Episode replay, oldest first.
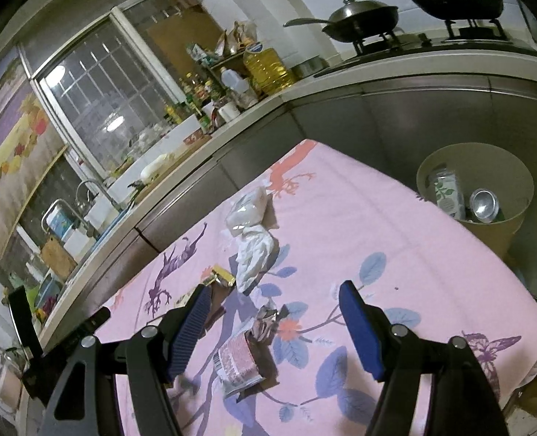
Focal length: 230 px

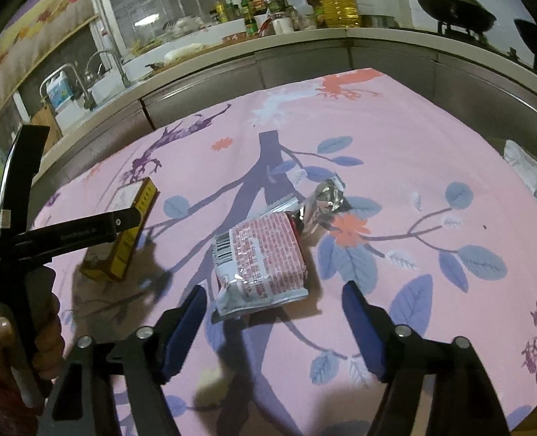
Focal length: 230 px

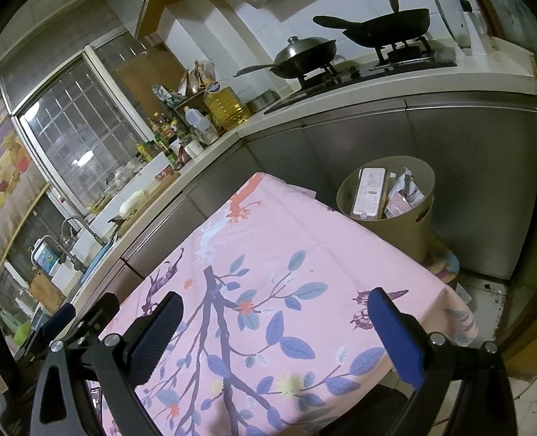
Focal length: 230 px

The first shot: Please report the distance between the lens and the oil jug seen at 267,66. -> Roughly 35.9 in.
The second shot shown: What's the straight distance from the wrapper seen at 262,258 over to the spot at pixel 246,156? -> Roughly 6.1 in.
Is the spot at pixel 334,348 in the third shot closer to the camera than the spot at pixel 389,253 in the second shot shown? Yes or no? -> No.
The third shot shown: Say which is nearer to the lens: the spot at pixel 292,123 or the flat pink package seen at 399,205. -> The flat pink package seen at 399,205.
